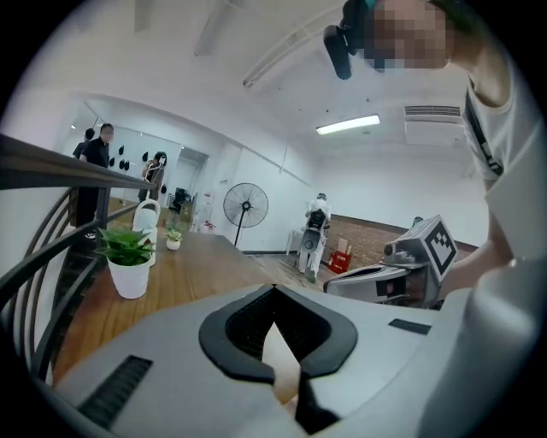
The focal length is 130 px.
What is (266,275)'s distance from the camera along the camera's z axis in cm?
53.5

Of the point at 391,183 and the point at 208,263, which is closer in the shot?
the point at 208,263

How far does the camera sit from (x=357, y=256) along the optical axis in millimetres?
2665

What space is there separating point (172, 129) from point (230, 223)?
10.304ft

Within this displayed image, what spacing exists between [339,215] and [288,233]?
4.704 feet

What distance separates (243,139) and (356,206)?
9.727ft

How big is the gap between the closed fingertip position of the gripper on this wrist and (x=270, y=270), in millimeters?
2307

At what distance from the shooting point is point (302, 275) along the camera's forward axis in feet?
7.556

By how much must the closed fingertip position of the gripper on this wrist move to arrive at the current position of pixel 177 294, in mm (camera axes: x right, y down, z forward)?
(-264, 153, 157)

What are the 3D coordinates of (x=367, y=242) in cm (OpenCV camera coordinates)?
(219.3, 57.3, 257.3)

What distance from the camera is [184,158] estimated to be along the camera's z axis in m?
5.068

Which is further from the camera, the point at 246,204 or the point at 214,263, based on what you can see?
the point at 246,204

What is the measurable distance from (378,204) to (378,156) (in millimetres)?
1247

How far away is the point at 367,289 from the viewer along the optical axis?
0.389ft

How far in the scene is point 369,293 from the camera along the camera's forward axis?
117 mm

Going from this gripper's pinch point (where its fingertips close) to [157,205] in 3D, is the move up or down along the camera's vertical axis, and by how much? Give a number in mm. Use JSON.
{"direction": "up", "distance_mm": 94}

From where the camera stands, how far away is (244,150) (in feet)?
7.483

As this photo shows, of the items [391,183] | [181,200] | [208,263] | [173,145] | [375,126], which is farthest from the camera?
[181,200]

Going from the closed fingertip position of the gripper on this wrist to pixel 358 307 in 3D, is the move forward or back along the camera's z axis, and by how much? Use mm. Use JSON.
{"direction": "back", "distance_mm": 56}

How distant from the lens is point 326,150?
11.098 ft

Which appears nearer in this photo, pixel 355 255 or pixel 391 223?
pixel 391 223

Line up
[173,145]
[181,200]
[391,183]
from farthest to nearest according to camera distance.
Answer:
1. [181,200]
2. [173,145]
3. [391,183]

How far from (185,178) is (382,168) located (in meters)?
7.485

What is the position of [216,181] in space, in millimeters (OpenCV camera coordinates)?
(-1454, -937, 3102)

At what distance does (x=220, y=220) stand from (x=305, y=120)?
2966mm

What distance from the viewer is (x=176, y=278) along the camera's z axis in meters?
0.328

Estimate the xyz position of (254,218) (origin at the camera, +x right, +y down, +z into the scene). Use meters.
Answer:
(-0.331, 0.011, 2.261)
